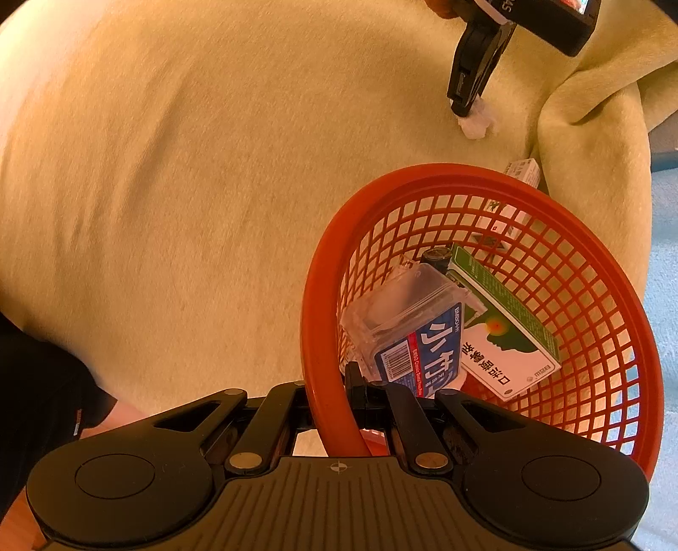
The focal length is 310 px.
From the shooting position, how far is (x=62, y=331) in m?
0.22

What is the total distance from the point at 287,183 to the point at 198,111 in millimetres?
112

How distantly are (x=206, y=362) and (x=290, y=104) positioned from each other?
252mm

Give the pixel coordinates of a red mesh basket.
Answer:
(424, 174)

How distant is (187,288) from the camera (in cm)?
23.4

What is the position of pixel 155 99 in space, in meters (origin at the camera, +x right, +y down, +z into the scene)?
(-0.152, -0.185, 0.211)

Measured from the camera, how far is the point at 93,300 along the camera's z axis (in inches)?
8.57

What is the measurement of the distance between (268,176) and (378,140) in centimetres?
11.8

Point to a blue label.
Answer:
(424, 339)

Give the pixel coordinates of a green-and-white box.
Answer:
(509,339)

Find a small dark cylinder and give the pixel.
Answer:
(437, 257)

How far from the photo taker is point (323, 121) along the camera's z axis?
26.1 centimetres

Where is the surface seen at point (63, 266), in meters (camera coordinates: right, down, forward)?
(-0.240, -0.027, 0.210)

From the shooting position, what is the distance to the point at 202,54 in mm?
215

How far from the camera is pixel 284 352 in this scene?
0.26 m

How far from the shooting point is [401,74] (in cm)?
26.3

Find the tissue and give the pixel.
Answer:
(479, 123)

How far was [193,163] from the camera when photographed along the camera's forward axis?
8.98 inches

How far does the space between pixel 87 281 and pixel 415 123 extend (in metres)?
0.36

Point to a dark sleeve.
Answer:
[43,382]
